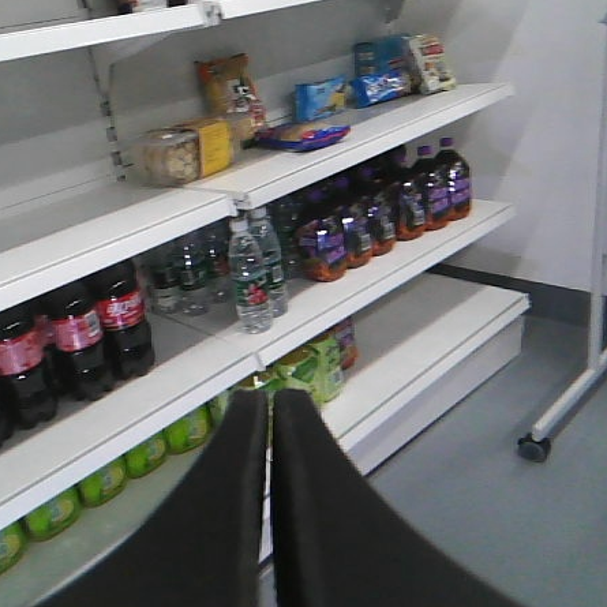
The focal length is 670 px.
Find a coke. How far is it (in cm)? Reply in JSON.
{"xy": [128, 349], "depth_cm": 115.1}
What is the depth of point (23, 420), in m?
1.064
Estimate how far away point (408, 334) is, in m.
1.696
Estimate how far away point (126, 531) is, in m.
1.185
